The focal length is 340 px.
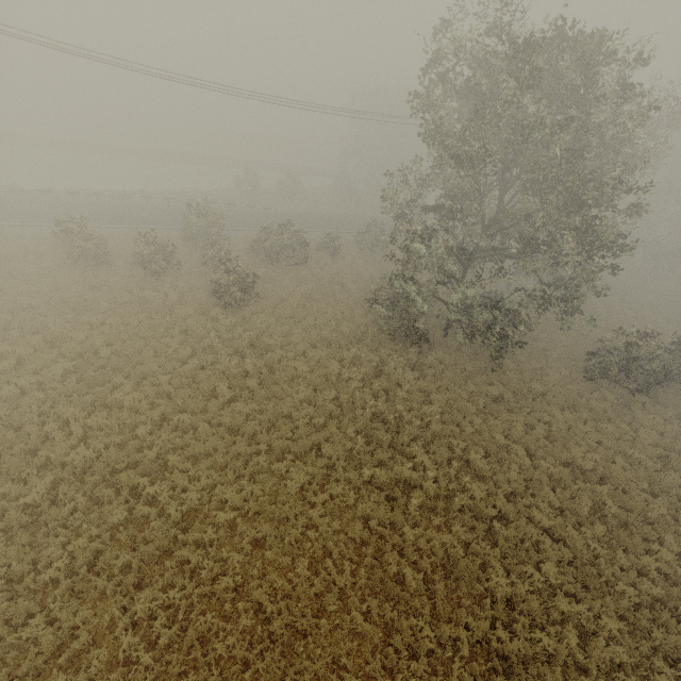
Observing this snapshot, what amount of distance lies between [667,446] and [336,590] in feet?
54.5

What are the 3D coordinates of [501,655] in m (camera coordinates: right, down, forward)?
(4.08, 7.99, 8.62)

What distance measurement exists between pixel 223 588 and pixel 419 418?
8.82 meters

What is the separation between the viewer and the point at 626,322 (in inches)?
1078

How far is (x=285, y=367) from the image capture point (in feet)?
52.9

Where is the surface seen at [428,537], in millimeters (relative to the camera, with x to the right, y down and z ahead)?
(2784, 6259, 10797)

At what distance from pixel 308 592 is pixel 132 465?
6.98 metres

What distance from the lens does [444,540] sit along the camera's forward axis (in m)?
10.5

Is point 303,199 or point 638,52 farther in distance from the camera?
point 303,199

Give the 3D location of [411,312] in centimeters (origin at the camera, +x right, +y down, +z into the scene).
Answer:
(407, -162, 1956)

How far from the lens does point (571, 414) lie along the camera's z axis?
55.0 feet

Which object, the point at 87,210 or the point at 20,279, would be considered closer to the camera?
the point at 20,279

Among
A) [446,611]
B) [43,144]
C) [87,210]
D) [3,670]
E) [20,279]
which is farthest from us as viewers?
[43,144]

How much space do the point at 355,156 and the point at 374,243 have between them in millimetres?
26724

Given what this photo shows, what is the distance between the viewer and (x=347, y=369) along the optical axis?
16.3 meters

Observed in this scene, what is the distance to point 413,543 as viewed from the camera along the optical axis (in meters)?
10.5

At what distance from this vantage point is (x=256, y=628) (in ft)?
27.4

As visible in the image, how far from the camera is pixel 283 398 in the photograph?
14.8 meters

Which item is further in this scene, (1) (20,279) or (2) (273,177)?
(2) (273,177)

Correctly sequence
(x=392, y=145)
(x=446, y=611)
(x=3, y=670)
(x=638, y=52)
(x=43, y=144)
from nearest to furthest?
(x=3, y=670)
(x=446, y=611)
(x=638, y=52)
(x=392, y=145)
(x=43, y=144)

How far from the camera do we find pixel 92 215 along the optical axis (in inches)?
1137
